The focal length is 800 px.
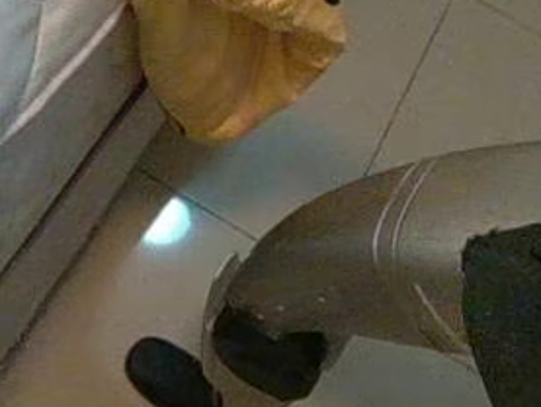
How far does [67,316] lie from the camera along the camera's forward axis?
2.724ft

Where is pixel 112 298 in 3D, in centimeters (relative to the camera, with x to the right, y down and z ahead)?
(-17.4, 10.4, 85.3)

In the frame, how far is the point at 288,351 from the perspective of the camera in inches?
20.39

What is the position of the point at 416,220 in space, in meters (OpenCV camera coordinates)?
(0.063, 0.007, 0.362)

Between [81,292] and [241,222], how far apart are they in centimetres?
21.0

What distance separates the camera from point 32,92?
407 mm

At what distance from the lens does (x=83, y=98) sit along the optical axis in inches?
18.98

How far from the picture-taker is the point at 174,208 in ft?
2.991

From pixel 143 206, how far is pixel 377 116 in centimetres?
35.1

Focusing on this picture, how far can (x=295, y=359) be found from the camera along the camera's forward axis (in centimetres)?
51.8

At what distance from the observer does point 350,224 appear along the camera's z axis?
0.406 m

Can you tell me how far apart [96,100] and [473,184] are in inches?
10.47

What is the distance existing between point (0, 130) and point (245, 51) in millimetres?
207

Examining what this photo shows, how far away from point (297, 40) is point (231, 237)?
416 mm

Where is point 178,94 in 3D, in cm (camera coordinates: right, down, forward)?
(-6.8, -8.0, 57.4)

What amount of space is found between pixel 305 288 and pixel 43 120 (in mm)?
176

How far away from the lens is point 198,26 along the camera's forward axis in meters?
0.488

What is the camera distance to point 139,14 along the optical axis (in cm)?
47.1
